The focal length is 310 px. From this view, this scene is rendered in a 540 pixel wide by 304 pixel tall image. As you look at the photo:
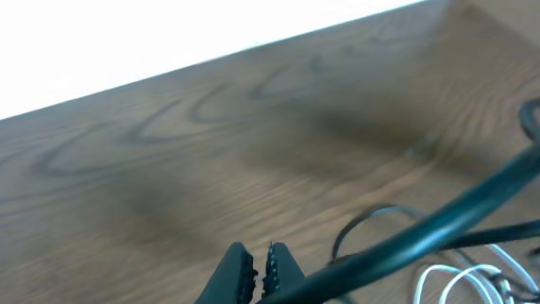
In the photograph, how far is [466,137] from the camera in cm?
50.7

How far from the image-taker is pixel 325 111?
492mm

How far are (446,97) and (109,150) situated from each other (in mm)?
559

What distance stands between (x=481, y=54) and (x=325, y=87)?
396 millimetres

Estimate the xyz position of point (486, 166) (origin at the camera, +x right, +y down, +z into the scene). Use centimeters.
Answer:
(33.1, 2.2, 47.6)

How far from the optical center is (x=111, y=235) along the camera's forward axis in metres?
0.330

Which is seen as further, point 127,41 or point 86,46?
point 127,41

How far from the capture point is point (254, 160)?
417 millimetres

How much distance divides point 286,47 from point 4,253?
504 mm

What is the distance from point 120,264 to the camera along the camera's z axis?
31.5cm

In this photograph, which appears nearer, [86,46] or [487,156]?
[86,46]

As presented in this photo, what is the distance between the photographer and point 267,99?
1.601 feet

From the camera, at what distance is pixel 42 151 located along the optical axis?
1.227ft

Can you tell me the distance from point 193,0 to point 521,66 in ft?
2.232

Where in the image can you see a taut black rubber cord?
(428, 230)

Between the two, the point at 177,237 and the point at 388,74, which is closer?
the point at 177,237

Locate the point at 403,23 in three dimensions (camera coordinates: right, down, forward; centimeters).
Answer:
(29.7, -28.8, 69.1)

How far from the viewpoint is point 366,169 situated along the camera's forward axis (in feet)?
1.436
